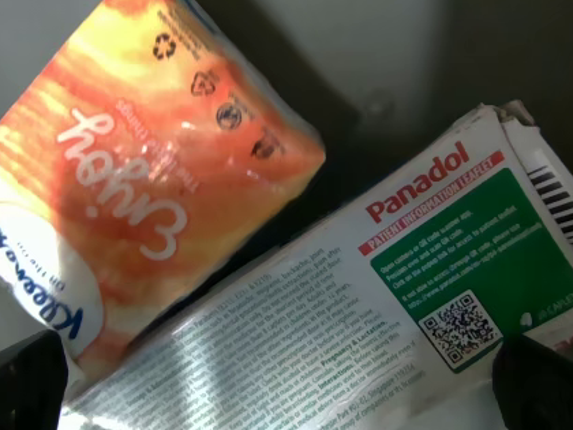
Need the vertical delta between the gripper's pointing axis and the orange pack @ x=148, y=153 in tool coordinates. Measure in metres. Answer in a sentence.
Viewed through the wrist-mounted camera, the orange pack @ x=148, y=153 is displaced vertically from the gripper's boresight by 0.044 meters up.

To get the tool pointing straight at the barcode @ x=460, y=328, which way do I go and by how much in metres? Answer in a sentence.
Depth aside, aligning with the barcode @ x=460, y=328 needs a move of 0.038 meters right and 0.008 meters up.

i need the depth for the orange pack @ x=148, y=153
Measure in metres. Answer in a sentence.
The orange pack @ x=148, y=153 is at a depth of 0.083 meters.

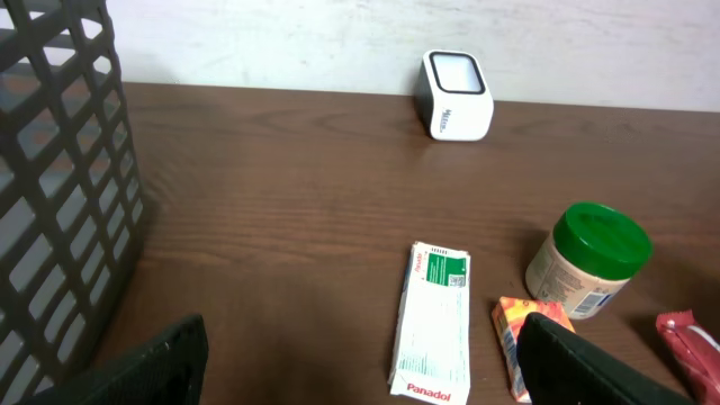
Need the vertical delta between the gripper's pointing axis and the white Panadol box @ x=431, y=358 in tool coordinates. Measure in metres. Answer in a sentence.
Viewed through the wrist-mounted camera, the white Panadol box @ x=431, y=358 is displaced vertically from the gripper's boresight by 0.138 meters down.

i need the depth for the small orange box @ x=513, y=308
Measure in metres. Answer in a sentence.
The small orange box @ x=513, y=308 is at a depth of 0.287 meters.

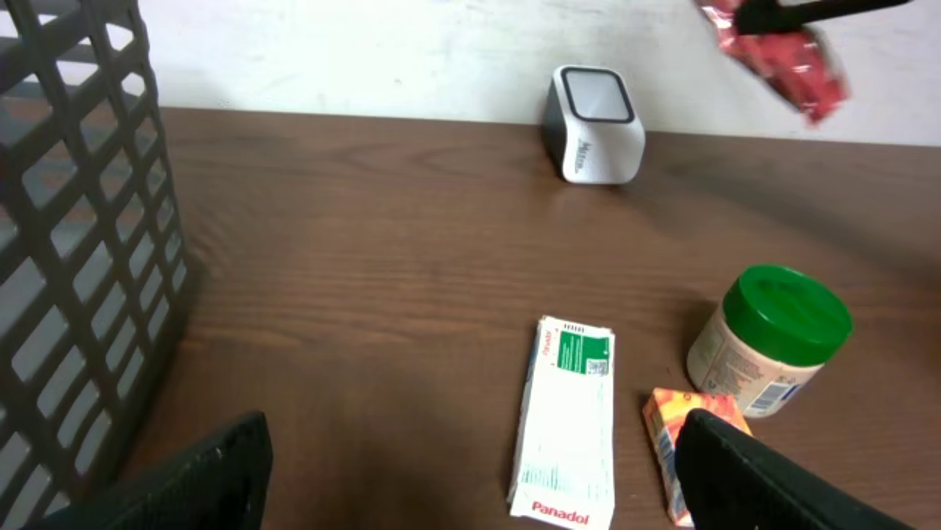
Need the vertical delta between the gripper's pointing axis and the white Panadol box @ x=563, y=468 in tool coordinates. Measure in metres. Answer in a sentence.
Viewed through the wrist-mounted camera, the white Panadol box @ x=563, y=468 is displaced vertically from the gripper's boresight by 0.138 meters down.

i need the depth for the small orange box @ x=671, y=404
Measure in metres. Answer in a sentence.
The small orange box @ x=671, y=404 is at a depth of 0.287 meters.

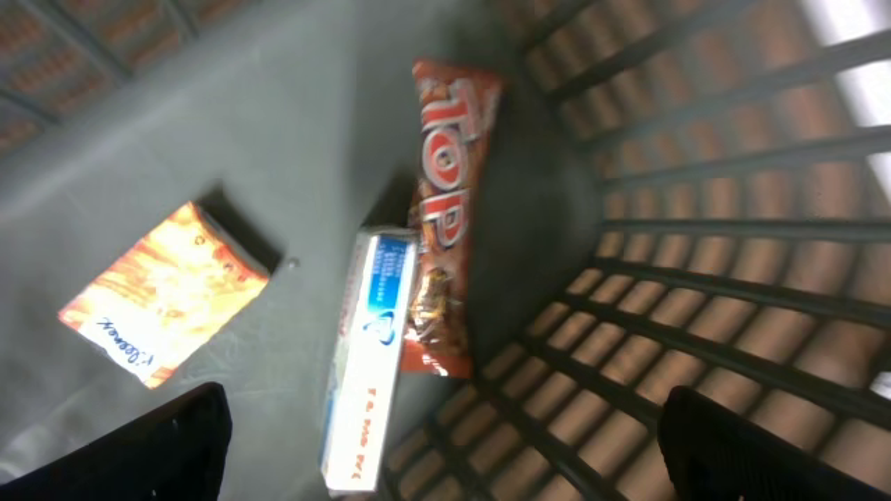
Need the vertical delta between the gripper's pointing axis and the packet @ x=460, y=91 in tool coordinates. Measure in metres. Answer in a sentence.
Viewed through the wrist-mounted camera, the packet @ x=460, y=91 is displaced vertically from the gripper's boresight by 0.041 meters up.

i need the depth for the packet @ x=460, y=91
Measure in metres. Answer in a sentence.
The packet @ x=460, y=91 is at a depth of 0.257 meters.

